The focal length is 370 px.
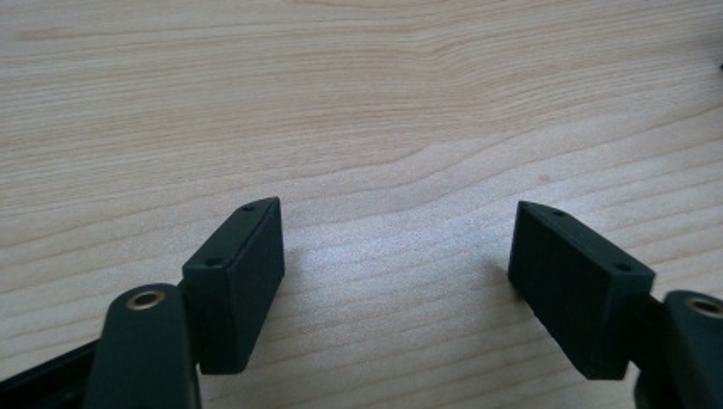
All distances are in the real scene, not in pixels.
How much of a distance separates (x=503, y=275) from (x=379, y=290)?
1.47 inches

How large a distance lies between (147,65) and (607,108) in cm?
18.5

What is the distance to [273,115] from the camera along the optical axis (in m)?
0.139

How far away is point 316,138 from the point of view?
0.134 metres

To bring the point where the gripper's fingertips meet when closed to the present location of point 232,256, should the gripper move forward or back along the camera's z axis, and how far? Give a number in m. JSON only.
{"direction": "back", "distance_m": 0.046}

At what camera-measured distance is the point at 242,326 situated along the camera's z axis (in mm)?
70

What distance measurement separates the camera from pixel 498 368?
97 mm

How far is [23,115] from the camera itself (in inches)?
5.43

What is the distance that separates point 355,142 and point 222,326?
0.083 meters

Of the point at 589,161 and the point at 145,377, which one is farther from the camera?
the point at 589,161

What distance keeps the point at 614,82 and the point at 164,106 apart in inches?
7.02

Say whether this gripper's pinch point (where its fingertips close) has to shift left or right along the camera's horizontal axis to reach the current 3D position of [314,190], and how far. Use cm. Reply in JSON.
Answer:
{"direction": "left", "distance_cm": 2.5}

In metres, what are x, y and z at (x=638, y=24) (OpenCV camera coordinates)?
(0.125, -0.081, 0.166)

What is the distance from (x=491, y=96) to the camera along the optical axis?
145mm

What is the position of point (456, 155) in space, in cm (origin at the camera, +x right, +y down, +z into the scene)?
(3.3, -1.7, 13.1)

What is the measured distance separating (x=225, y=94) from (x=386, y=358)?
0.369 ft

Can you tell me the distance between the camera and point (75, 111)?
13.9cm

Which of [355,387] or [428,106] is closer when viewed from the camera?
[355,387]

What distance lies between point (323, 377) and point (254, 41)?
13.6cm

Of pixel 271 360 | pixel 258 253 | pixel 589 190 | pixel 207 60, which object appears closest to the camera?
pixel 258 253

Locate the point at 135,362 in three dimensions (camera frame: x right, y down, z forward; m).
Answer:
(-0.031, 0.022, 0.051)

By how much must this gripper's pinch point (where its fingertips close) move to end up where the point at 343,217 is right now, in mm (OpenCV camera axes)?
(-15, -3, 5)

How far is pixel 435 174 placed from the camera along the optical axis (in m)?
0.127

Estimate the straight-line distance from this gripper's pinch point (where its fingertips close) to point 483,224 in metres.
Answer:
0.030

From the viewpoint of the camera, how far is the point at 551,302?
0.258 ft

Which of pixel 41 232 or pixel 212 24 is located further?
pixel 212 24

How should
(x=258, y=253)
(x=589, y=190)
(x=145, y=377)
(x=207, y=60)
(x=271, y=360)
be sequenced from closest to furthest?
(x=145, y=377)
(x=258, y=253)
(x=271, y=360)
(x=589, y=190)
(x=207, y=60)
